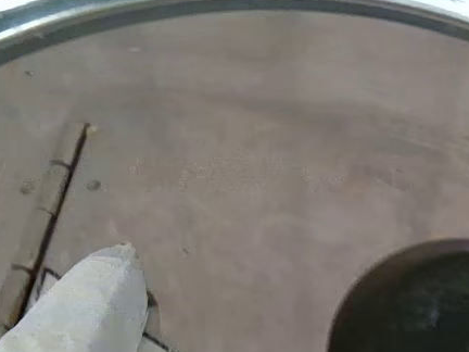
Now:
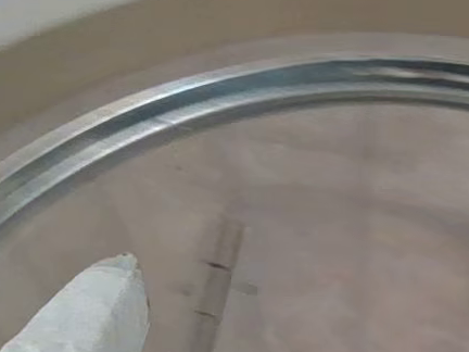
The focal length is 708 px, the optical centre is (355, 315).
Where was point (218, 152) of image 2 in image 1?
[69, 56]
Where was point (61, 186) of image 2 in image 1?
out of view
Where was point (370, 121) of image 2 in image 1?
[232, 20]
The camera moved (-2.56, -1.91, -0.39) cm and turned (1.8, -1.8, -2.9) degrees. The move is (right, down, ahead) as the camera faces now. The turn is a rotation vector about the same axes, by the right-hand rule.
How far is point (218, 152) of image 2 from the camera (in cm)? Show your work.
Same point in image 1: (69, 56)
Lens distortion: small
Corrected for the turn = (69, 56) rotated by (-1.8, 1.8, 2.9) degrees = (110, 71)
Parallax in x = 110 - 218 = -108 px
Pixels from centre = 110 - 355 = -245 px
Depth = (focal length * move right - pixels from centre * move ahead) / parallax = (708 * (-2.56) - (-245) * (-0.39)) / (-108) = (-1812.48 - 95.55) / (-108) = -1908.03 / (-108) = 17.7 cm
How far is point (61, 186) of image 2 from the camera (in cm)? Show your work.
Same point in image 1: out of view, so can't triangulate
Depth by eye ~ 16.4 cm
